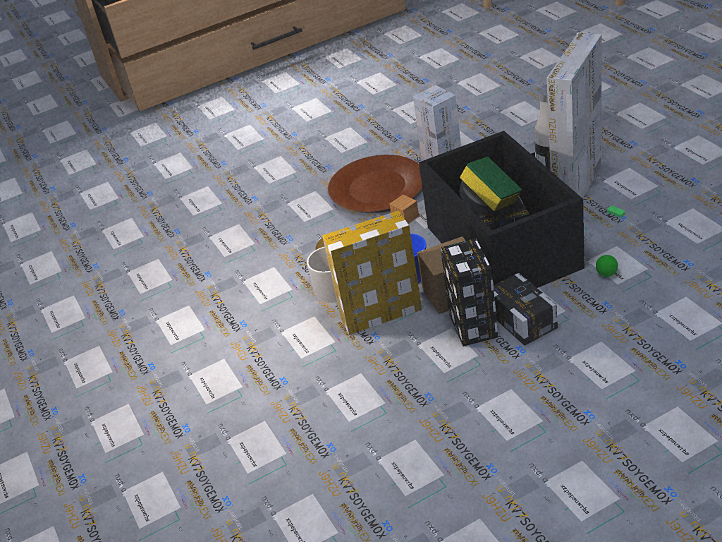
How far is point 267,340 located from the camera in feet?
6.450

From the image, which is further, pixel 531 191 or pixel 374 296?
pixel 531 191

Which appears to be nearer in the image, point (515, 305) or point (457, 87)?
point (515, 305)

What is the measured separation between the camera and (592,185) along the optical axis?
219.7 centimetres

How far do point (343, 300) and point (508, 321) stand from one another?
0.310 meters

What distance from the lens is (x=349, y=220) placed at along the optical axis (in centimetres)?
223.4

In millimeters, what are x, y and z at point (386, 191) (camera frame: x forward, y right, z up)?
(2292, 59, 182)

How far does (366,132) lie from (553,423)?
1067 millimetres

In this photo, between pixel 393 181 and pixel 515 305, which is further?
pixel 393 181

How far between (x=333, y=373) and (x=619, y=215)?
702mm

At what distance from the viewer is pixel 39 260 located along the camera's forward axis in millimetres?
2299

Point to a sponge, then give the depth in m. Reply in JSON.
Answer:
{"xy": [491, 183], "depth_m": 1.968}

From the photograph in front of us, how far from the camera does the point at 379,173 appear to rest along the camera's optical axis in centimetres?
235.3

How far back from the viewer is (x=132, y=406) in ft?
6.173

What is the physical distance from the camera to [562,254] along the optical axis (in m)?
1.940

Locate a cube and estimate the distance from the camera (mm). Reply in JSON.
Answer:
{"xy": [405, 207], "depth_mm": 2165}

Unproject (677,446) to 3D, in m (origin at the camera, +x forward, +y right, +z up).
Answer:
(1.616, 0.511, -0.283)

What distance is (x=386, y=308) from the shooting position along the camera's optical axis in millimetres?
1933

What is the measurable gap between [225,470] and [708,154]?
1269mm
